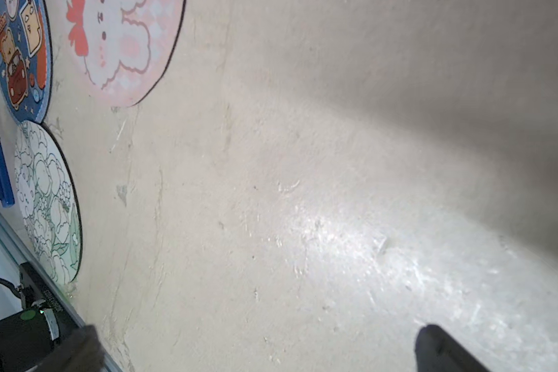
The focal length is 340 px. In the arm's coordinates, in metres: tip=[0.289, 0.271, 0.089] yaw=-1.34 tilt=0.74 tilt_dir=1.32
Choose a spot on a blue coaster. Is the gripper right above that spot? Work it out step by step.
Blue coaster: pixel (19, 21)
Going straight down, the gripper lands at: (368, 255)
Gap right in the image: about -0.389 m
Gap up in the image: about 0.143 m
Image right, in the arm's axes = (cos(yaw), sin(yaw)) = (cos(-1.34), sin(-1.34)) = (0.229, -0.973)
Image up, in the arm's axes = (-sin(yaw), cos(yaw)) = (0.973, 0.229)
Move = gap right * image right + gap up * image up = -0.389 * (0.229, -0.973) + 0.143 * (0.973, 0.229) = (0.050, 0.411) m
New position = tip + move = (0.289, 0.271) + (0.050, 0.411) = (0.339, 0.682) m
Length of the move = sqrt(0.050^2 + 0.411^2) = 0.414 m
Lined up (within 0.02 m)? 0.414 >= 0.02, so no
